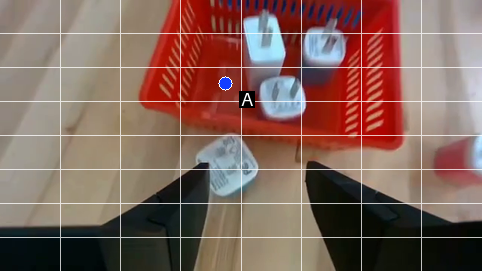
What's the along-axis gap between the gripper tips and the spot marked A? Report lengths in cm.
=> 11.4 centimeters
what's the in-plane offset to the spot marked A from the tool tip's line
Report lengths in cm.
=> 2.3 centimeters to the left, then 2.2 centimeters up
